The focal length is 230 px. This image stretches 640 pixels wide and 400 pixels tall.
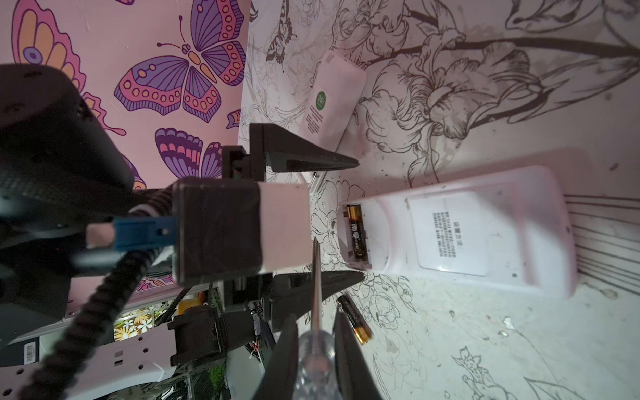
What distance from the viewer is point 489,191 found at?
0.394 feet

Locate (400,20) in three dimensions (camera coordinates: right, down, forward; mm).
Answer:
(57, -120, 164)

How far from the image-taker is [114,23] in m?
0.36

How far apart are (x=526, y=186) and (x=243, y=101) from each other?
44.9 cm

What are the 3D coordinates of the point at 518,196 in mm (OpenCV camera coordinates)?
(95, -2, 113)

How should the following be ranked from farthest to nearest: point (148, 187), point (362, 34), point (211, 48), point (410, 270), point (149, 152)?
point (148, 187)
point (149, 152)
point (211, 48)
point (362, 34)
point (410, 270)

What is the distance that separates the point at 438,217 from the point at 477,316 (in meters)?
0.06

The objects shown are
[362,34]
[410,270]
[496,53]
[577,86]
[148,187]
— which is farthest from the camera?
[148,187]

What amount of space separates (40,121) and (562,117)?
22.2 cm

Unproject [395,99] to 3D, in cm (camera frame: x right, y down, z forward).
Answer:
(5.6, -7.0, 17.3)

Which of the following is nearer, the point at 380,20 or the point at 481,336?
the point at 481,336

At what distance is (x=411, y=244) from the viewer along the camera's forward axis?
0.16m

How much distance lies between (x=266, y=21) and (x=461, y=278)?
38.6 centimetres

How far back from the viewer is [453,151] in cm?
14.4

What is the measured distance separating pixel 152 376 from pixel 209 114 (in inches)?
17.55

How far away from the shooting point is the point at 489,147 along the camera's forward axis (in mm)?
129

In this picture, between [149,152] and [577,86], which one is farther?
[149,152]

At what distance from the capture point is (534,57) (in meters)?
0.11

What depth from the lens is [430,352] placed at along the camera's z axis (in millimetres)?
167

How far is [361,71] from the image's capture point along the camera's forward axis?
0.19 m

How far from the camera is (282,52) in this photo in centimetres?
30.7

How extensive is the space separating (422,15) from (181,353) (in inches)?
18.57

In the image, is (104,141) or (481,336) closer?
(104,141)
